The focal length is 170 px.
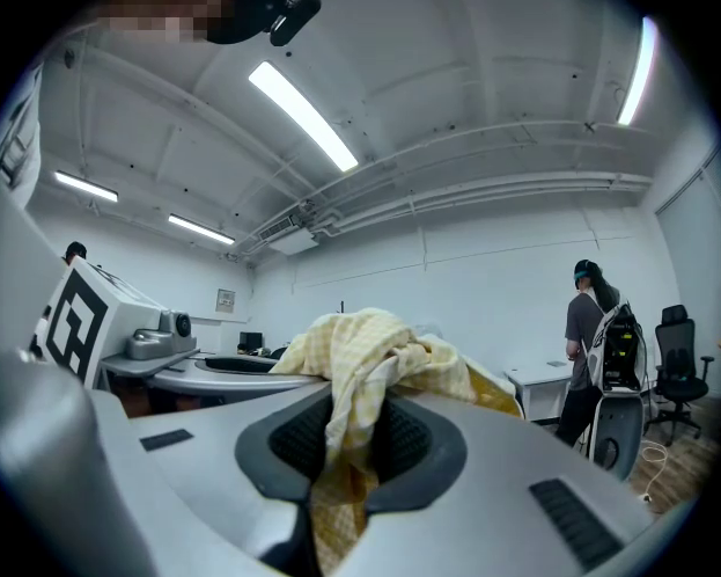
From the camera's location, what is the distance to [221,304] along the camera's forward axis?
345.6cm

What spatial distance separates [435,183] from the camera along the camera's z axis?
7.344 ft

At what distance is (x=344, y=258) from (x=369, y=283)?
0.685 m

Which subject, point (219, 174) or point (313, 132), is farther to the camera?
point (219, 174)

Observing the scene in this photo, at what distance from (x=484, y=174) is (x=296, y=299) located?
12.227 feet

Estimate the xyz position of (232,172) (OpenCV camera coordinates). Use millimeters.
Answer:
(-1897, -1734, 1960)

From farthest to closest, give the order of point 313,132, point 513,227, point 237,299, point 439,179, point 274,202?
point 237,299
point 274,202
point 439,179
point 513,227
point 313,132

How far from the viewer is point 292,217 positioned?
2484 millimetres

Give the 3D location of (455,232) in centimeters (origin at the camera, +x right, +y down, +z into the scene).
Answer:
(128.2, -76.1, 214.3)

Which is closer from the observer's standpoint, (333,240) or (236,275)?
(333,240)

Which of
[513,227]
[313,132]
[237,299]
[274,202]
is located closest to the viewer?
[313,132]

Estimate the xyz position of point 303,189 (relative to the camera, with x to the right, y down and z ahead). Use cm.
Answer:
(-90.5, -159.1, 251.5)

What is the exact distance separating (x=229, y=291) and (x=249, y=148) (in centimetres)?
323.3

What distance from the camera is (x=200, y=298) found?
3057 millimetres

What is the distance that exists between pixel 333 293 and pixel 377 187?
69.19 inches

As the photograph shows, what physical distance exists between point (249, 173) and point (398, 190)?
2.305m

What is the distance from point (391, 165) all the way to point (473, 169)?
119.0 centimetres

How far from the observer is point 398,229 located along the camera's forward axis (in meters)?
2.563

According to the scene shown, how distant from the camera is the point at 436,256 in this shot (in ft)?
7.228

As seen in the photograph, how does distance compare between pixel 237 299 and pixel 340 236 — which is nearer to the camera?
pixel 340 236

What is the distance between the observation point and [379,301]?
2457 millimetres

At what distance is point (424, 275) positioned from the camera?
2233mm

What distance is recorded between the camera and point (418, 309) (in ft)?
7.104
